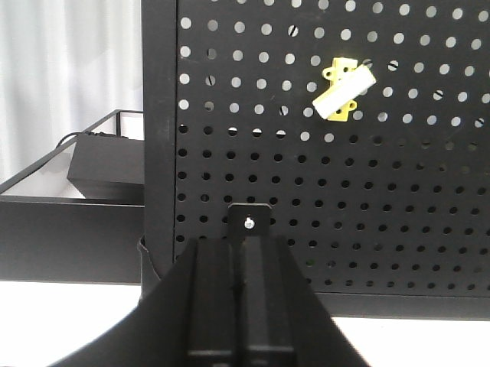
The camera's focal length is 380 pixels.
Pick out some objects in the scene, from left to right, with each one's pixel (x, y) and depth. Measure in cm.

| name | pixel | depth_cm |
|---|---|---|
| black metal frame | [44, 238] | 29.5 |
| black box | [101, 167] | 29.9 |
| yellow plastic bracket | [341, 66] | 22.6 |
| black perforated metal panel | [393, 199] | 25.9 |

